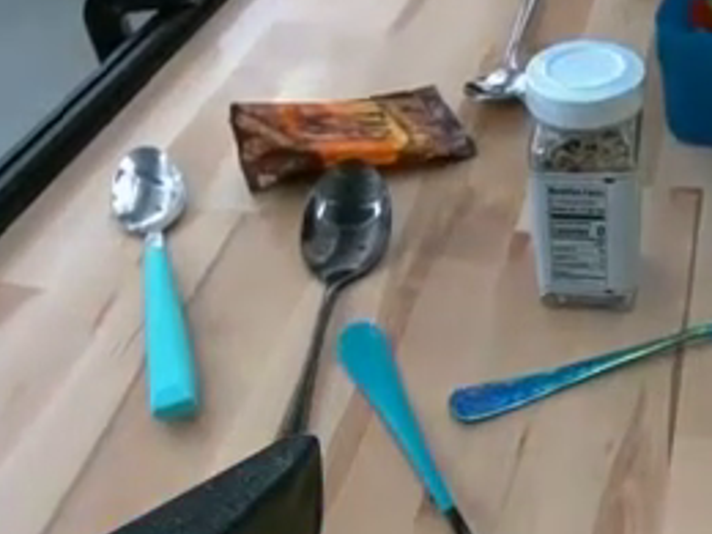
Is the spot at (458, 9) or the spot at (56, 204) the nearer one? Answer in a sentence.
=> Of the spot at (56, 204) and the spot at (458, 9), the one nearer the lens is the spot at (56, 204).
Work out how far the spot at (472, 20) is from the spot at (217, 499). Answer in a sentence.
=> The distance from the spot at (472, 20) to the spot at (217, 499) is 21.9 inches.
Who's closer to the camera, the spot at (472, 20) or the spot at (217, 499)? Answer in a sentence.
=> From the camera's viewpoint, the closer of the spot at (472, 20) and the spot at (217, 499) is the spot at (217, 499).
Could you figure out which of the spot at (228, 302) and the spot at (310, 42) is farther away? Answer in a sentence.
=> Between the spot at (228, 302) and the spot at (310, 42), the object deeper in the scene is the spot at (310, 42).
